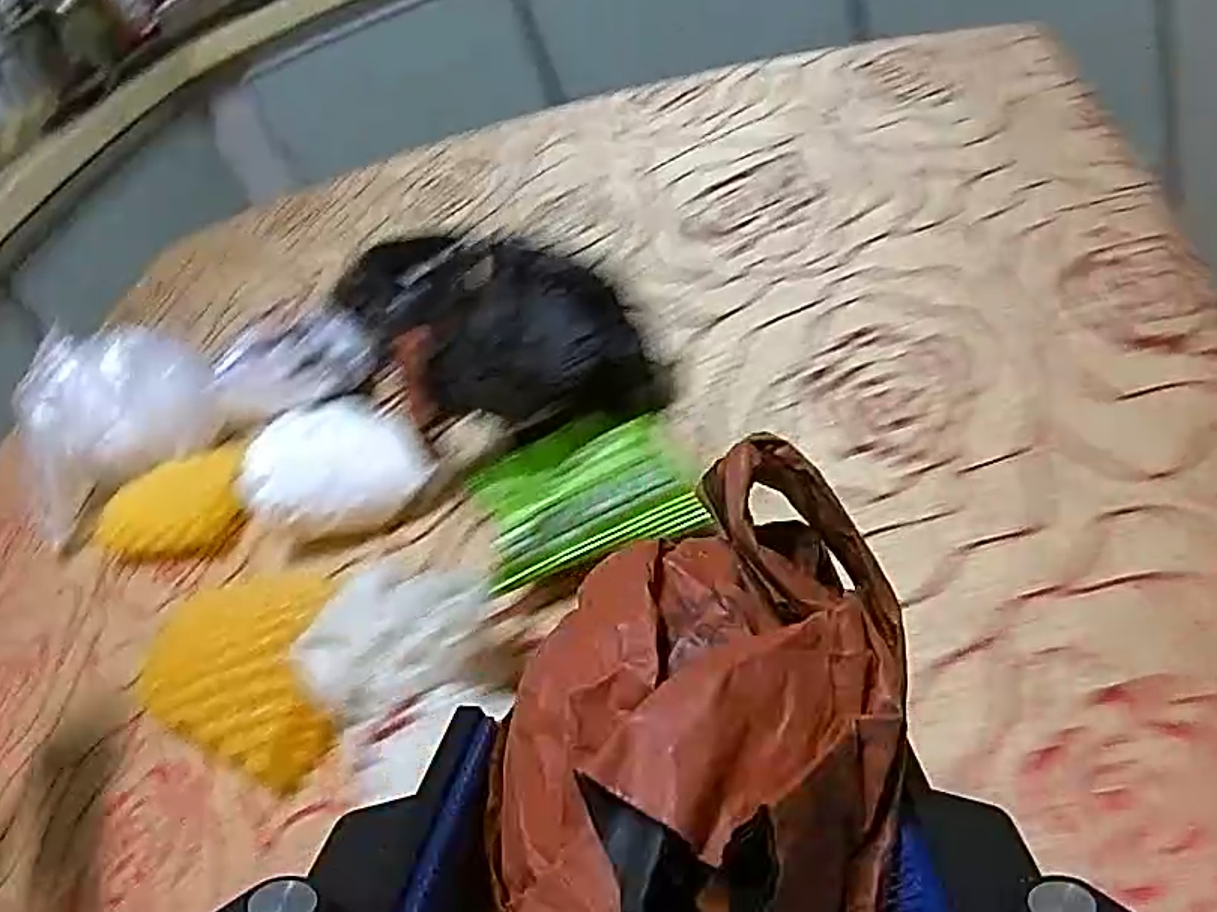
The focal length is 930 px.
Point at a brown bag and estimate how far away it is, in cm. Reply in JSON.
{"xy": [693, 803], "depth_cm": 8.0}
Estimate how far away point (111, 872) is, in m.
0.22
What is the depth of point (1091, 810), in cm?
16.1
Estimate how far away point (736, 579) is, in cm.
10.2
